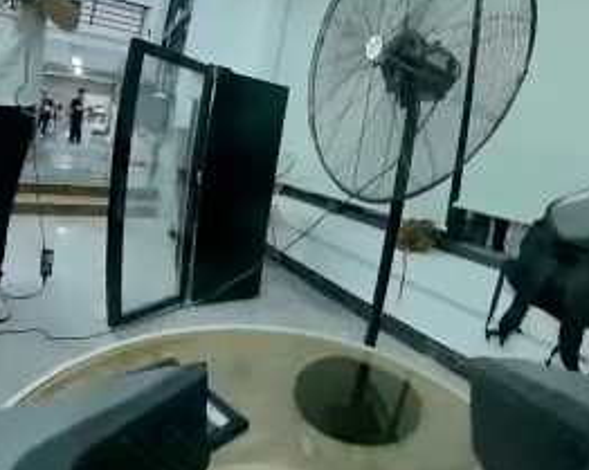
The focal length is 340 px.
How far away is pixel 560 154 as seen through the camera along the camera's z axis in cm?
108.0

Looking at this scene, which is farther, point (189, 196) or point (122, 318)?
point (189, 196)

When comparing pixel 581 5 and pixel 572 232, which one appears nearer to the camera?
pixel 572 232

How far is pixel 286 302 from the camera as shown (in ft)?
6.06

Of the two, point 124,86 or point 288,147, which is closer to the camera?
point 124,86

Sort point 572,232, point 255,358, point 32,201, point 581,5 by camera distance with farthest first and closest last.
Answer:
point 32,201 > point 581,5 > point 255,358 > point 572,232

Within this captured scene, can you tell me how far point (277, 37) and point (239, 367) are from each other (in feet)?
9.71

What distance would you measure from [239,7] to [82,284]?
2965 millimetres

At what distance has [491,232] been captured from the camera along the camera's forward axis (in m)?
1.48

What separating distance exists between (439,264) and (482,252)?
231 millimetres

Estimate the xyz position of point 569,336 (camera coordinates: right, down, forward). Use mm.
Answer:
(878, 361, 884)

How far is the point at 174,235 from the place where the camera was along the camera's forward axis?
4.927ft

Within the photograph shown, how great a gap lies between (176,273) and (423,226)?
1.19 meters

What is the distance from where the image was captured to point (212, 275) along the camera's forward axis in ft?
5.39

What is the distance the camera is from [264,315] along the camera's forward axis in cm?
166.2

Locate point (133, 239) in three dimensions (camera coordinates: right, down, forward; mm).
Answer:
(-631, 26, 1298)

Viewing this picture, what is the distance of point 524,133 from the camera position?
1.20 metres

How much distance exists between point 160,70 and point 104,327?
1043 millimetres

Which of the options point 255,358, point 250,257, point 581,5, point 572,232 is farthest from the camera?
point 250,257

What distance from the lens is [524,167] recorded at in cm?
121.8

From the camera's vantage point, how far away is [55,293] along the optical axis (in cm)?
150.7

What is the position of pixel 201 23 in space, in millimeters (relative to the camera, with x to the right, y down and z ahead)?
(-1327, -2783, 3993)

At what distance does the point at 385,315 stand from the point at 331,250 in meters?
0.50
